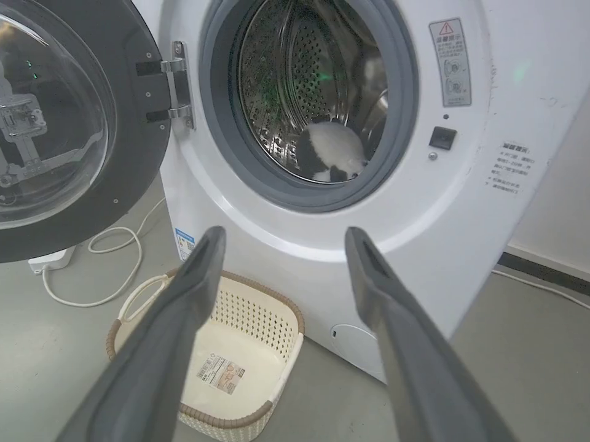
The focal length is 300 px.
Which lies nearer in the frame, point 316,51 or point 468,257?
point 468,257

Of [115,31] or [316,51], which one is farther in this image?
[316,51]

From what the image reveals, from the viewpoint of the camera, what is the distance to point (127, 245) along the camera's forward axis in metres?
0.874

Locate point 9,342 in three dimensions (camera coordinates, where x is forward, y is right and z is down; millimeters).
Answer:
(597, -626, 269)

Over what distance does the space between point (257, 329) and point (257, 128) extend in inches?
16.19

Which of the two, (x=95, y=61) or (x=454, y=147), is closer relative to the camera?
(x=454, y=147)

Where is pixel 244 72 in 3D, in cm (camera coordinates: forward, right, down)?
(52.0, -9.0, -26.1)

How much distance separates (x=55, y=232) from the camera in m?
0.461

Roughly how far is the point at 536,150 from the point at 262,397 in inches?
21.65

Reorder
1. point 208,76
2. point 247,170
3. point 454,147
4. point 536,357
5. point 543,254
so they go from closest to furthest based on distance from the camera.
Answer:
1. point 454,147
2. point 208,76
3. point 247,170
4. point 536,357
5. point 543,254

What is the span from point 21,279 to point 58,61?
705 millimetres

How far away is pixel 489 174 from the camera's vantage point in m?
0.305

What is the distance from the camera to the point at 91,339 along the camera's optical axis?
621 mm

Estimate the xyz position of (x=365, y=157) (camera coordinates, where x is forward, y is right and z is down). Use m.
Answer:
(0.659, 0.152, -0.137)

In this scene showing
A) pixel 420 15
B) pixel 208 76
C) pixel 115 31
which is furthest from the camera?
pixel 208 76

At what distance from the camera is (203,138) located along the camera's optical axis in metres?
0.539

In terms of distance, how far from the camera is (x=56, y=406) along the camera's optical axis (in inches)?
19.99

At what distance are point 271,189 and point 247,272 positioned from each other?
211mm

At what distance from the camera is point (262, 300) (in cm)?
58.3

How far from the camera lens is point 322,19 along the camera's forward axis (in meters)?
0.681

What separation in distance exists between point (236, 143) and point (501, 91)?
0.388m

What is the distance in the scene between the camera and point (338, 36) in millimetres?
680

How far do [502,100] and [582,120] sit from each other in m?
0.573
